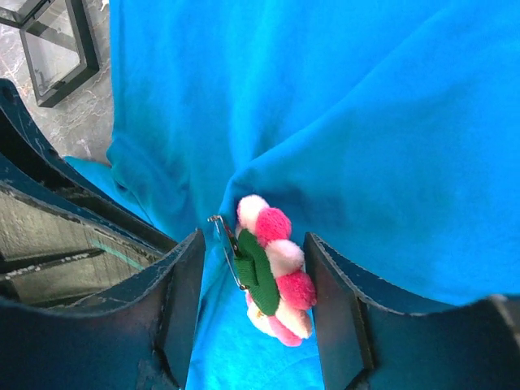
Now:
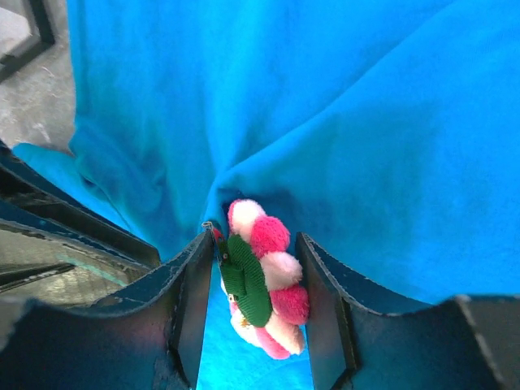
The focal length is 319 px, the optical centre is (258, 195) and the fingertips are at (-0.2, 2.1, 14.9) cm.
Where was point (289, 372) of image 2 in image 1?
[303, 368]
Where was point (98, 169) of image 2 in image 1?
[130, 174]
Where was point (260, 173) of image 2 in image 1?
[272, 171]
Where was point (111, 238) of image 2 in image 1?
[137, 229]
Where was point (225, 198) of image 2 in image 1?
[240, 195]
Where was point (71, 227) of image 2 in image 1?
[102, 216]
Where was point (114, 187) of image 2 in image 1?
[143, 190]
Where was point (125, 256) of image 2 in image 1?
[148, 245]
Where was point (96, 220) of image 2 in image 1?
[124, 213]
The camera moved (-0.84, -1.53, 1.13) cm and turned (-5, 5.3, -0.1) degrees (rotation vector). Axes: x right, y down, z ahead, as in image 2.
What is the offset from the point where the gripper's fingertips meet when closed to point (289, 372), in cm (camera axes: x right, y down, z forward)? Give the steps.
Same point in image 1: (303, 368)
Lens distortion: small
With the camera's turn undone = (303, 368) rotated by (5, -5.3, 0.1) degrees = (272, 332)
Disparity in y = 332 − 372 = -40 px
Pixels from centre = 332 − 195 = 137 px
Depth = (focal length × move down − pixels from centre × move ahead) / disparity = (319 × (-1.53) − 137 × 1.13) / (-40) = (-488.07 − 154.81) / (-40) = -642.88 / (-40) = 16.1 cm
Right of the camera = (x − centre x) × depth / focal length = (289 − 258) × 16.1 / 319 = 1.6 cm
Down from the camera = (y − centre y) × depth / focal length = (372 − 195) × 16.1 / 319 = 8.9 cm
From the fingertips = (right, down, depth) − fingertips = (1.6, 8.9, 16.1) − (-0.2, 2.1, 14.9) = (1.8, 6.8, 1.2) cm
Would the fingertips close on that exact spot? no
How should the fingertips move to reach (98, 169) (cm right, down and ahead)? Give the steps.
Same point in image 1: (130, 174)
Lens distortion: small
With the camera's turn undone = (130, 174) rotated by (5, -5.3, 0.1) degrees = (93, 144)
Disparity in y = 144 − 169 = -25 px
Pixels from centre = 144 − 195 = -51 px
Depth = (focal length × move down − pixels from centre × move ahead) / disparity = (319 × (-1.53) − (-51) × 1.13) / (-25) = (-488.07 − (-57.63)) / (-25) = -430.44 / (-25) = 17.2 cm
Right of the camera = (x − centre x) × depth / focal length = (98 − 258) × 17.2 / 319 = -8.6 cm
Down from the camera = (y − centre y) × depth / focal length = (169 − 195) × 17.2 / 319 = -1.4 cm
From the fingertips = (right, down, depth) − fingertips = (-8.6, -1.4, 17.2) − (-0.2, 2.1, 14.9) = (-8.4, -3.5, 2.3) cm
Would the fingertips close on that exact spot? no
